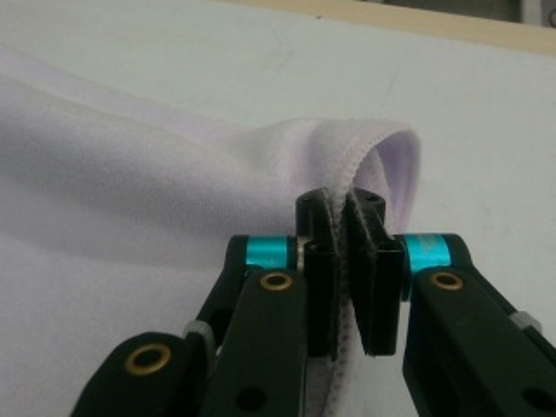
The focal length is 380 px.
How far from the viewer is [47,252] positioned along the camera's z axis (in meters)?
0.174

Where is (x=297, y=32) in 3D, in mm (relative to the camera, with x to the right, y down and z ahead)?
(15, -126, 268)

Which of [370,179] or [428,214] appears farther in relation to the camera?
[428,214]

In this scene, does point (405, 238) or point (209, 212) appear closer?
point (405, 238)

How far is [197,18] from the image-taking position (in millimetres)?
293

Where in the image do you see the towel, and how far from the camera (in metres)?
[105, 190], 0.173 metres

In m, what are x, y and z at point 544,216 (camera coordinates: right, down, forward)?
(0.118, 0.003, 0.160)

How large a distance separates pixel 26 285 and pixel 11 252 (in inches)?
0.86

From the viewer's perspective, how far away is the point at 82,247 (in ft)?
0.567

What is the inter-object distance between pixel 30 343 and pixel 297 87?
0.183 meters

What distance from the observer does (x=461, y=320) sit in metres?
0.060

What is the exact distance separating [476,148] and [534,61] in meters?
0.094

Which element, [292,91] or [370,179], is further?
[292,91]

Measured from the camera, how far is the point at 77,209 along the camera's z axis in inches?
7.12

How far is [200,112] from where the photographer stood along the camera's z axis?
224 millimetres

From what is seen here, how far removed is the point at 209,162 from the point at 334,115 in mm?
88

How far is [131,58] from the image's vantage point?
26.5 cm

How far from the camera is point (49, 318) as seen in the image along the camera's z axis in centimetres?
15.4
